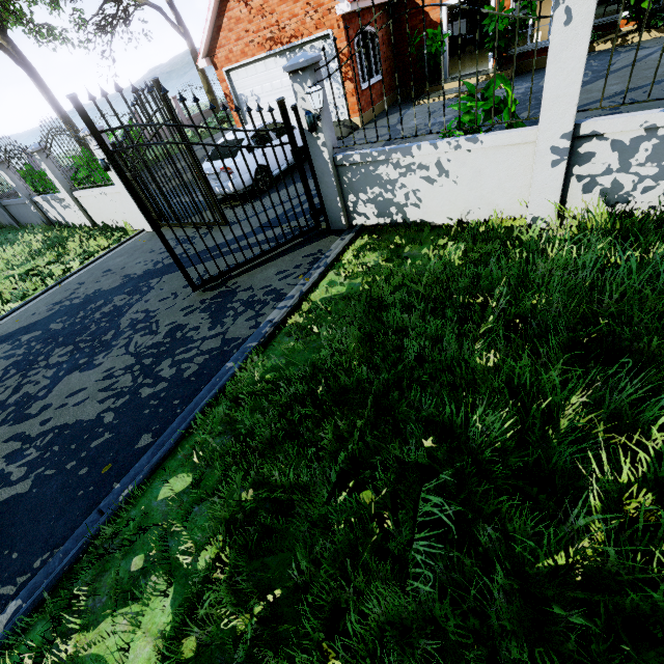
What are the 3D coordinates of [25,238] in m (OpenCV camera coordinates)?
(-10.60, -3.25, 11.48)

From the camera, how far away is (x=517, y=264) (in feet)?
12.5

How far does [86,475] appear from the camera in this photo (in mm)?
3486

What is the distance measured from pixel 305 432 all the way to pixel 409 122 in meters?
11.4

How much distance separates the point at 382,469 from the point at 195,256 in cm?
617

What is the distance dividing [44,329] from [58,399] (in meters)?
2.74

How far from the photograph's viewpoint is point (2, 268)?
30.8 feet

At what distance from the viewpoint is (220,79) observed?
1364 cm

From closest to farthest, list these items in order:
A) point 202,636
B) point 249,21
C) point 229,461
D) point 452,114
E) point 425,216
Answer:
1. point 202,636
2. point 229,461
3. point 425,216
4. point 452,114
5. point 249,21

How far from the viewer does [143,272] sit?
7254 mm

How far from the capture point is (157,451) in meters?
3.50

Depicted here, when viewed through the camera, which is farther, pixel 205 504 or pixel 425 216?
pixel 425 216

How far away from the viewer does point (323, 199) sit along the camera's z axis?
239 inches

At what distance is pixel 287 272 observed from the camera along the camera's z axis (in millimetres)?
5617

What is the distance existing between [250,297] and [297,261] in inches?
42.7

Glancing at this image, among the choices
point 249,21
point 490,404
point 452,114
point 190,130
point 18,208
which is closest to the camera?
point 490,404

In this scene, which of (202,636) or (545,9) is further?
(545,9)

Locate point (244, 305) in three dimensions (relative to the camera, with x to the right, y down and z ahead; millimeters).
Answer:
(-1368, -413, 5180)

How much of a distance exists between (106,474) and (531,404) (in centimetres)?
418

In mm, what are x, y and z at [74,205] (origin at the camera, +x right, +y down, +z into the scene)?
(-8227, -4022, 10594)

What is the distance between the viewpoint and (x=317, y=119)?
512 cm

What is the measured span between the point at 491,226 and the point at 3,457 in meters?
7.14

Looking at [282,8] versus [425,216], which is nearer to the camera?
[425,216]
